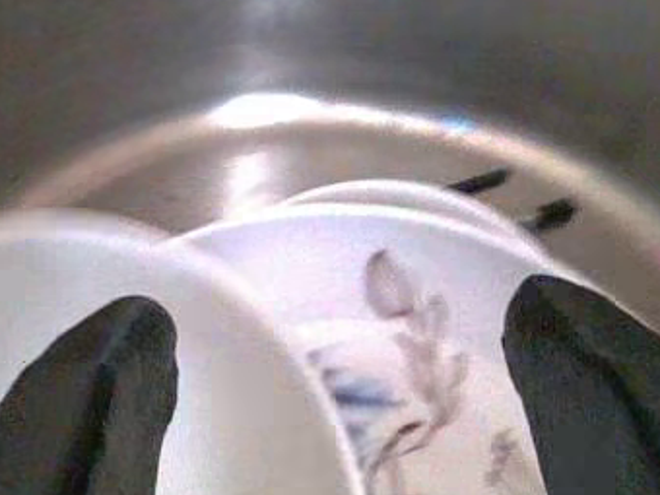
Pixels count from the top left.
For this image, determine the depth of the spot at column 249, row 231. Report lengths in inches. 9.7 in.
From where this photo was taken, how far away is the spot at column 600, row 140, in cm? 30.5 cm.
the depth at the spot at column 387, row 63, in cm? 31.2 cm.
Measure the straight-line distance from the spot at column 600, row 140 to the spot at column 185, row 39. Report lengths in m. 0.162 m.
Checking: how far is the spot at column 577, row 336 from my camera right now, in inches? 3.4 in.
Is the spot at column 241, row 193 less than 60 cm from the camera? Yes.
